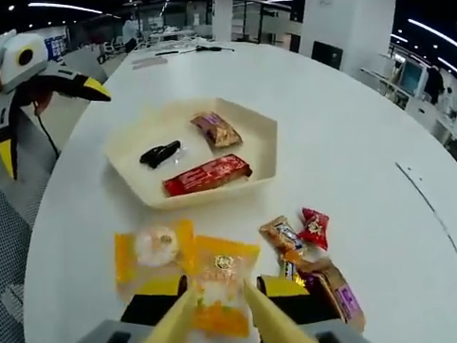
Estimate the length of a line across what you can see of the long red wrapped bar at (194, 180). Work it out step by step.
Real size: about 8.8 cm
Endpoints: (165, 190), (246, 163)
Size in pixels = sqrt((246 - 165)^2 + (190 - 163)^2) = 85 px
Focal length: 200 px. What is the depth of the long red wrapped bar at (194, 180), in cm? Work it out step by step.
Distance from the camera = focal length * real size / size in pixels = 200 * 8.8 / 85 = 20.7 cm
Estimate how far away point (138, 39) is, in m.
4.443
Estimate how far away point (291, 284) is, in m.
0.091
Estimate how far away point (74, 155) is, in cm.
25.0
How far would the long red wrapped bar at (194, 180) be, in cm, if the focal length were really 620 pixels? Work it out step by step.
Distance from the camera = focal length * real size / size in pixels = 620 * 8.8 / 85 = 64.2 cm
